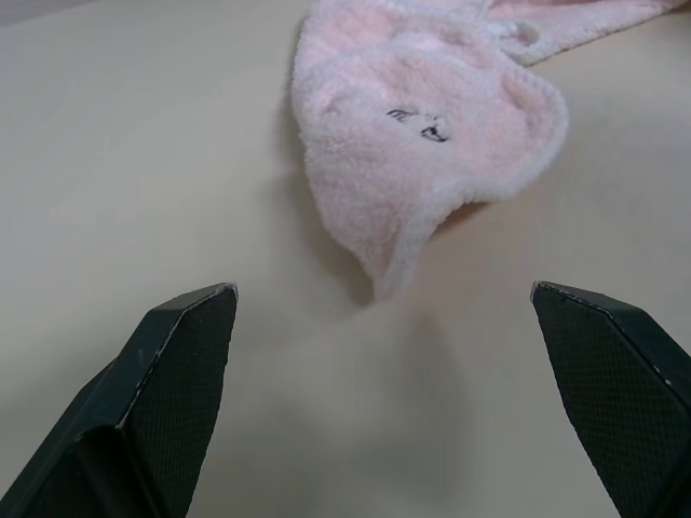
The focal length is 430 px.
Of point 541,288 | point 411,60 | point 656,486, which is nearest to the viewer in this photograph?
point 656,486

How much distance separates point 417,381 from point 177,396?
7.6 cm

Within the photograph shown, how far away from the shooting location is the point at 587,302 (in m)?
0.080

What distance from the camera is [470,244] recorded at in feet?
0.513

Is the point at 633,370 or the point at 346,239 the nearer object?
the point at 633,370

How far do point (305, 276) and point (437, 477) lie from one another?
0.076m

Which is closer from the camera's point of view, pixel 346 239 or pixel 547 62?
pixel 346 239

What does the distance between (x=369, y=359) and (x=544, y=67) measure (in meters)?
0.209

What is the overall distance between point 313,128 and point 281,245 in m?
0.048

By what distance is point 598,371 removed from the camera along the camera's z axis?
0.076 meters

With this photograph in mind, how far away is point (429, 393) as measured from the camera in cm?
12.3

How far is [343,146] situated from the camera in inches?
6.01

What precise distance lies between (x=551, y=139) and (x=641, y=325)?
143 mm

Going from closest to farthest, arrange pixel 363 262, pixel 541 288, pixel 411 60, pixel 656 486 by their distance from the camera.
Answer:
pixel 656 486 < pixel 541 288 < pixel 363 262 < pixel 411 60

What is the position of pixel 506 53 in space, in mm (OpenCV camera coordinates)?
(95, -122, 248)

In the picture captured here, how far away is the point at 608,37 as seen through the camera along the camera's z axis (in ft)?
0.857

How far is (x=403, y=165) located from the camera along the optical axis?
0.140m

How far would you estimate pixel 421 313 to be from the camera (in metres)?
0.139

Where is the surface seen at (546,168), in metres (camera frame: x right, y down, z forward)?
(0.087, -0.040, 0.182)

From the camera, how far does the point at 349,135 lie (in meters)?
0.154

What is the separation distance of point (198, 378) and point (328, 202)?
8.6cm

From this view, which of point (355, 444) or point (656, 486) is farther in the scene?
point (355, 444)

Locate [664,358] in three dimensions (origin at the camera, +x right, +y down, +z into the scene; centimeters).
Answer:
(4.8, 1.5, 6.3)
